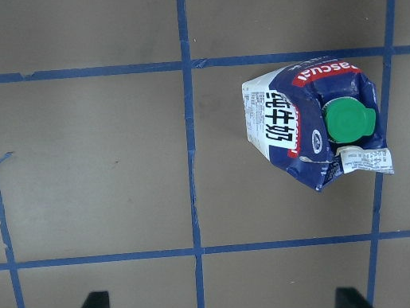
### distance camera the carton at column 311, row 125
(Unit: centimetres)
27.6 cm

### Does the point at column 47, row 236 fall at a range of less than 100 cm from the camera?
Yes

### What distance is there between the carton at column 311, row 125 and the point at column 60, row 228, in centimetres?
34.4 cm

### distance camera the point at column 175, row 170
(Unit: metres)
0.457 m

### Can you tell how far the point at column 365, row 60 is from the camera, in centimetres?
44.3 cm

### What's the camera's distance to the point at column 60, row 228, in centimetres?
46.4 cm

